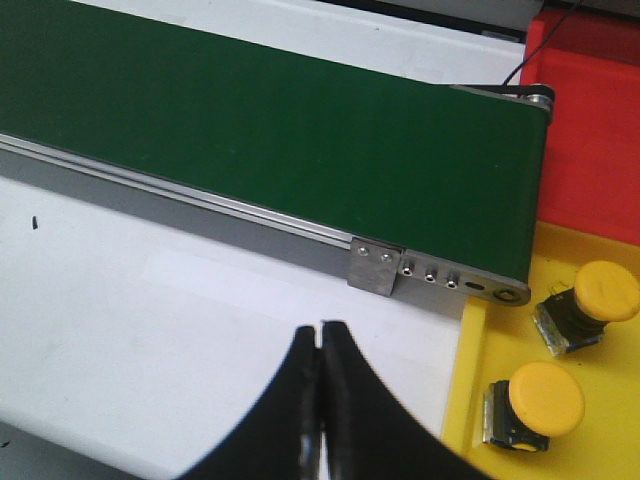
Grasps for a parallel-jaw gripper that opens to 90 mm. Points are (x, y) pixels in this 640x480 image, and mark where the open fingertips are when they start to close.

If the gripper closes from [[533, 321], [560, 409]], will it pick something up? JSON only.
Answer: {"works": false, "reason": "finger_hits_object"}

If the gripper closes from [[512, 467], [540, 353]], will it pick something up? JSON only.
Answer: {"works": true}

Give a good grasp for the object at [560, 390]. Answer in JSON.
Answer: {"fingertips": [[495, 360], [562, 459]]}

